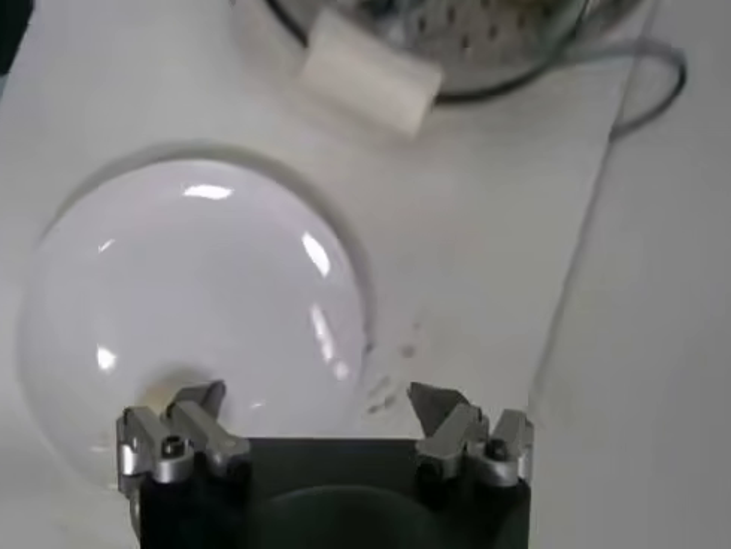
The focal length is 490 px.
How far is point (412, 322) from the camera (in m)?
0.479
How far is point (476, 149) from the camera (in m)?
0.494
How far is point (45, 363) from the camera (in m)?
0.427
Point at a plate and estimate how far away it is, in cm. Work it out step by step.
Location: (200, 282)
Edge pixels: (21, 343), (355, 276)
Apparent span = √((355 - 21)² + (343 - 276)²) = 341 px
Actual span ≈ 30.3 cm
Depth = focal length · actual span / apparent span = 490 · 30.3 / 341 = 43.5 cm
